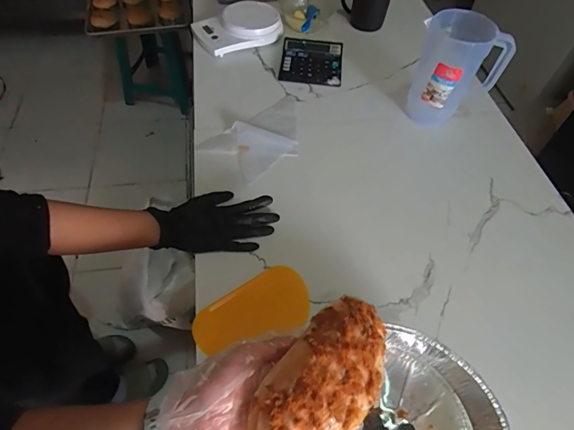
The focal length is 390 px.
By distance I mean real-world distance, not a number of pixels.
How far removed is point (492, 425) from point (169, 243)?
43.0cm

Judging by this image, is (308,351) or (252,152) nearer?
(308,351)

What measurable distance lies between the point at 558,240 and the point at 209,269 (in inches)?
20.66

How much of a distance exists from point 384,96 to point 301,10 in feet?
1.013

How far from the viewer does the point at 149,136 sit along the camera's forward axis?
1.868m

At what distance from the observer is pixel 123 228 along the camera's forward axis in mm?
482

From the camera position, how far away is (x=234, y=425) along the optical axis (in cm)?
31.3

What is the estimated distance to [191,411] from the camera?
0.973 ft

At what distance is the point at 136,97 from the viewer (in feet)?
6.560

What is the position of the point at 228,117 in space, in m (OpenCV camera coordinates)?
(-0.108, -0.179, 0.720)

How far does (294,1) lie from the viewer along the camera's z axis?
90.4cm

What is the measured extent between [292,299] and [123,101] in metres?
1.855

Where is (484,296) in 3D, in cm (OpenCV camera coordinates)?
(28.0, 11.6, 55.4)

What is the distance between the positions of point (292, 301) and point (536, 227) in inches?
15.92

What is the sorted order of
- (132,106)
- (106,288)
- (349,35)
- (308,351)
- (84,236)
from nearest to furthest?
(308,351) → (84,236) → (349,35) → (106,288) → (132,106)

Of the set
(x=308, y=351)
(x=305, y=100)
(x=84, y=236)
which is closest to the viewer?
(x=308, y=351)

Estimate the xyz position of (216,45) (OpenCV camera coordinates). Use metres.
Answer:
(-0.151, -0.364, 0.837)

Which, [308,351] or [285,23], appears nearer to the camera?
[308,351]

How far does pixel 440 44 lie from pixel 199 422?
0.669m

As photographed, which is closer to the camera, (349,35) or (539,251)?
(539,251)

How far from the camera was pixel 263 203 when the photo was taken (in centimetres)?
57.7

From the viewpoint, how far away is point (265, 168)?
2.144 ft

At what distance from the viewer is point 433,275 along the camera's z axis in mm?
552
